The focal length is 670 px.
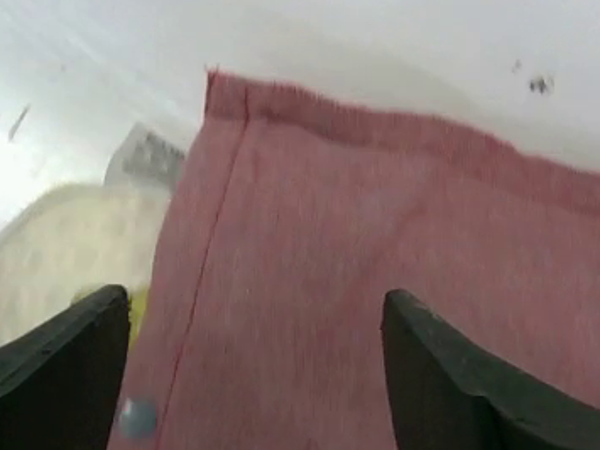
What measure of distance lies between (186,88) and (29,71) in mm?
74

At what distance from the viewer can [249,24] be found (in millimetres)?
328

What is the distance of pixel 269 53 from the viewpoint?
12.97 inches

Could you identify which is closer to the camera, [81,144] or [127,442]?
[127,442]

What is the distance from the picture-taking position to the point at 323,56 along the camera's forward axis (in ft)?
1.096

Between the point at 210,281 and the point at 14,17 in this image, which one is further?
the point at 14,17

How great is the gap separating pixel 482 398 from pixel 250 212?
0.173 m

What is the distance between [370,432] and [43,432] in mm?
167

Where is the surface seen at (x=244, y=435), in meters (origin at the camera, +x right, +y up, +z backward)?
(-0.020, -0.074, -0.233)

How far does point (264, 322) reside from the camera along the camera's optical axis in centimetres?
24.1

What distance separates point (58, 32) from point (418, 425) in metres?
0.274

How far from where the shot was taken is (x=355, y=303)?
0.252 m

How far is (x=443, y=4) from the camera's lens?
0.346 metres

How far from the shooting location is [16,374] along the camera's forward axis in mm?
90

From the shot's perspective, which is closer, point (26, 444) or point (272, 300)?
point (26, 444)

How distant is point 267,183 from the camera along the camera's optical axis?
10.13 inches

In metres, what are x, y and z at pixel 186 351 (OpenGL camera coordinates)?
(-0.040, -0.044, -0.232)
